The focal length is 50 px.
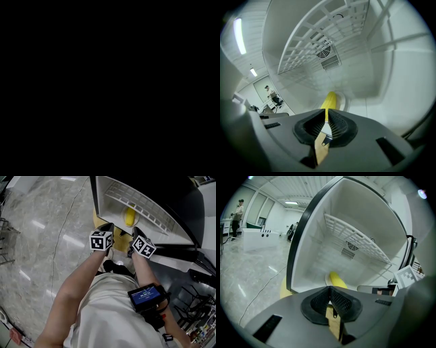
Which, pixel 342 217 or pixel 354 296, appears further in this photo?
pixel 342 217

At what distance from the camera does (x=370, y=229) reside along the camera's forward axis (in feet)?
0.78

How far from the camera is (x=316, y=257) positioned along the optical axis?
31.3 centimetres

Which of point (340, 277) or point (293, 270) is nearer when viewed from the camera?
point (293, 270)

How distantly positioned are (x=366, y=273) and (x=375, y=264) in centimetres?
8.4

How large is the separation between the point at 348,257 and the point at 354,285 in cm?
21.6

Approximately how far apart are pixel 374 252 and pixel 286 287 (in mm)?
390

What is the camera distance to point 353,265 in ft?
1.09

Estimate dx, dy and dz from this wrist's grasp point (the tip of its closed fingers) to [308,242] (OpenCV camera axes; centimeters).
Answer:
(-6.1, -10.6, 1.7)

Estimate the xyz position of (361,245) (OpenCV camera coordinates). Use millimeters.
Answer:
(154, -77, 209)

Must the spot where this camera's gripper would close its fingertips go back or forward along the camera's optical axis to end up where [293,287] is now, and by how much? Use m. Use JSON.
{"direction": "forward", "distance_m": 0.035}

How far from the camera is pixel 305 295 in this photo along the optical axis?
0.214 feet

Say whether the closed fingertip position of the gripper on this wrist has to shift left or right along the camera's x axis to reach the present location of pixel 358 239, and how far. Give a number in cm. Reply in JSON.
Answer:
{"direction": "right", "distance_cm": 10.5}

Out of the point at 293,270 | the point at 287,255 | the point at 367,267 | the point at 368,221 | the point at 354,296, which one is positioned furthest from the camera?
the point at 287,255

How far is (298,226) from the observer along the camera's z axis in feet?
0.29

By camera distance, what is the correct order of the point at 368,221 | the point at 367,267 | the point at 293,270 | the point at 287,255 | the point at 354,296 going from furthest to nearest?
the point at 287,255, the point at 367,267, the point at 368,221, the point at 293,270, the point at 354,296

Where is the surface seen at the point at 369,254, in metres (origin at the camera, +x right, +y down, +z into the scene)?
(0.244, -0.047, 0.258)

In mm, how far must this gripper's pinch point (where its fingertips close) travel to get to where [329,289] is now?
12

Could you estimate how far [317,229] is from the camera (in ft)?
0.43

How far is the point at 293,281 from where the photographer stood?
136mm

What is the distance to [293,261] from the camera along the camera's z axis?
0.368 ft

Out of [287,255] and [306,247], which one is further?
[287,255]

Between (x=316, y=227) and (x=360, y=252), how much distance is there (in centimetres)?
30.7

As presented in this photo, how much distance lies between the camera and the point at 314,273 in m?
0.28

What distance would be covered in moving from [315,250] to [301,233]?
135 millimetres

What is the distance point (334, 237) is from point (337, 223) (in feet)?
0.52

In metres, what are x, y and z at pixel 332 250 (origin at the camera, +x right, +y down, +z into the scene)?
(0.021, -0.073, 0.305)
